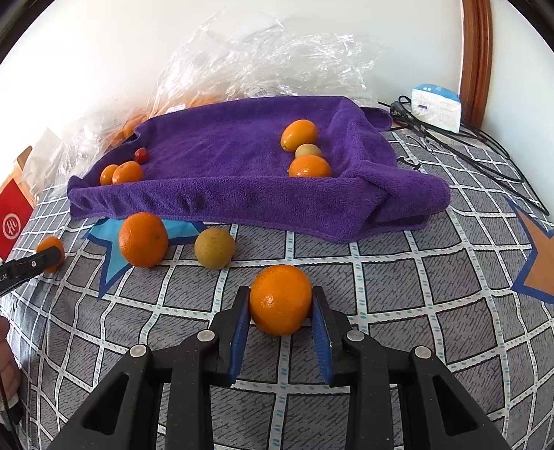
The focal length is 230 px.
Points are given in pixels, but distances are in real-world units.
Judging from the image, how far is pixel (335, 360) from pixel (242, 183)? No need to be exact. 119 millimetres.
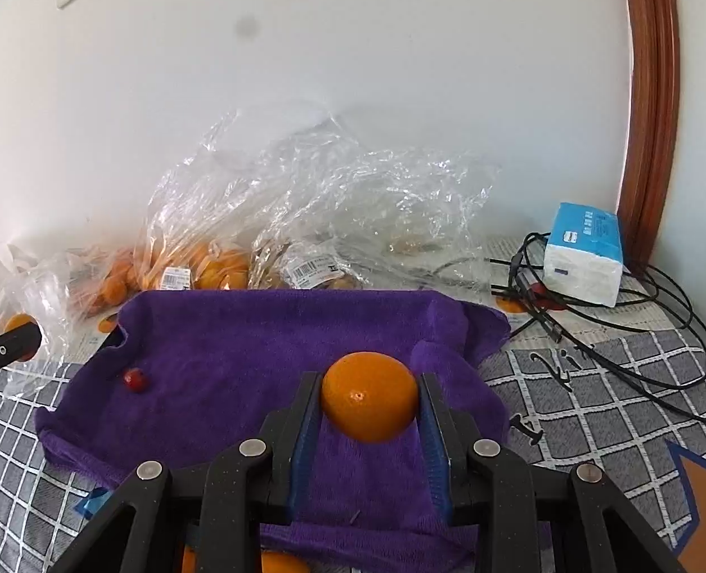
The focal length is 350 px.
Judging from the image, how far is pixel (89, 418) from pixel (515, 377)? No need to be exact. 376 millimetres.
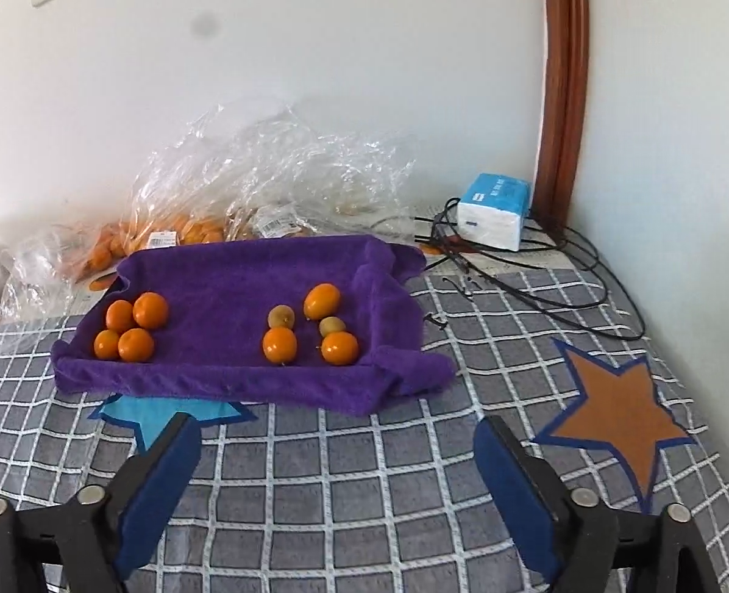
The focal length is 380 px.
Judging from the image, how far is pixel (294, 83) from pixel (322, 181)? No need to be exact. 160 millimetres.
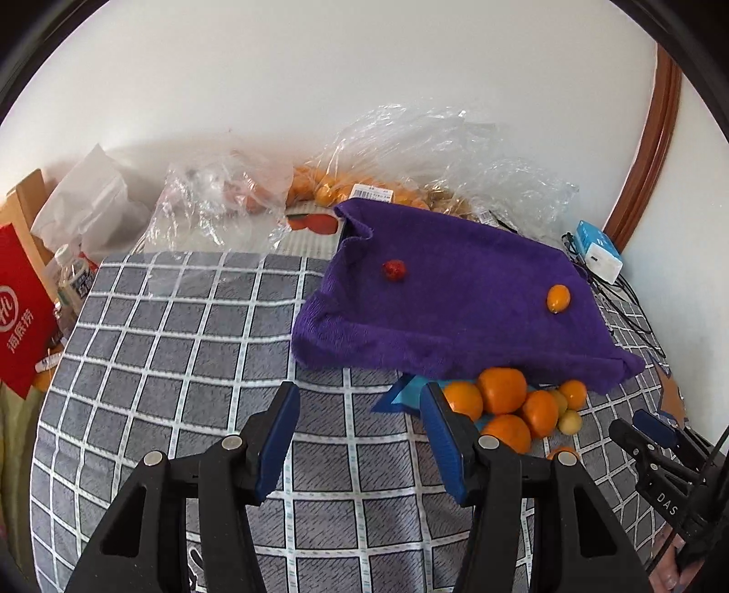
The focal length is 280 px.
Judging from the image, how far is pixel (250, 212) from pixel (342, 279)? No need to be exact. 143 millimetres.
